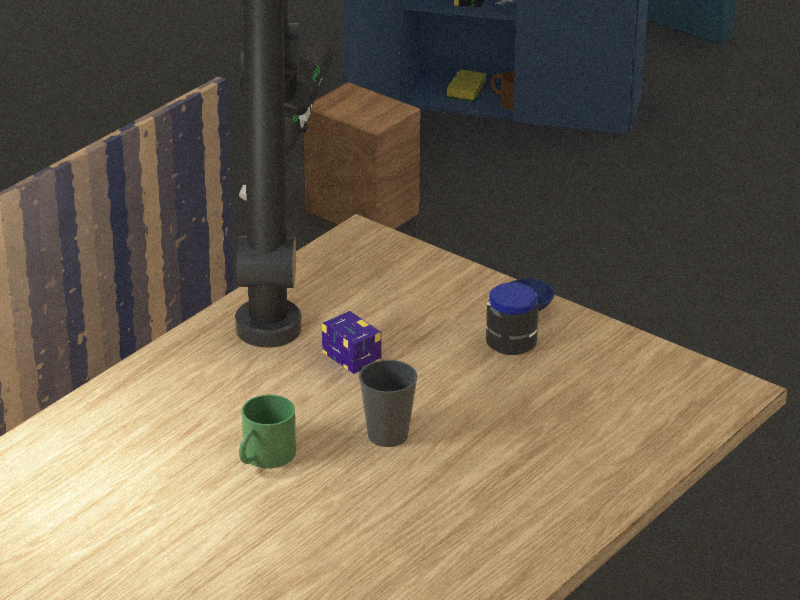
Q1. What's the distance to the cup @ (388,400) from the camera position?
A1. 3.54 metres.

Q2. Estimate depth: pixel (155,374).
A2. 3.77 metres.

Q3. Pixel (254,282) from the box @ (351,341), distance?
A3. 0.19 metres.

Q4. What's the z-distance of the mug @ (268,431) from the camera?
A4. 3.52 metres.

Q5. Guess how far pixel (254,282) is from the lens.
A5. 3.78 metres.

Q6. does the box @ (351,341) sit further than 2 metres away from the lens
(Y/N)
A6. Y.

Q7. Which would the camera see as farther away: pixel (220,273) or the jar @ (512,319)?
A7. Pixel (220,273).

